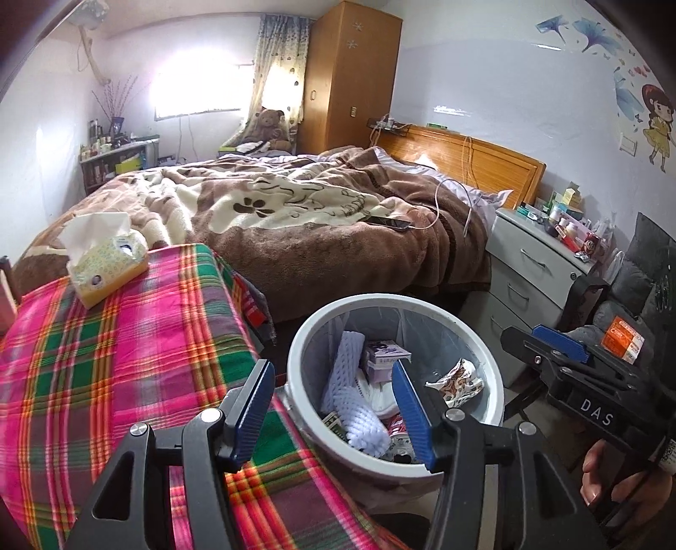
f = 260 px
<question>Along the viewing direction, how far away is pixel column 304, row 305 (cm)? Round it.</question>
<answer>around 60 centimeters</answer>
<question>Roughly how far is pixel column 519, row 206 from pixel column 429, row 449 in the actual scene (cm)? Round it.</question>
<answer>around 113 centimeters</answer>
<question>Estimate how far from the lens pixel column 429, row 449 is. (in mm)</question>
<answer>around 68 millimeters</answer>
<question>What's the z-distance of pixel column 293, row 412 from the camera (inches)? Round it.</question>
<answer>around 9 inches</answer>
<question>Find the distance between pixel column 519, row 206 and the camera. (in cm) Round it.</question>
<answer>around 83 centimeters</answer>
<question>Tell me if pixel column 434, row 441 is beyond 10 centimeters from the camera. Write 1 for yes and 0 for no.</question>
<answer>0</answer>
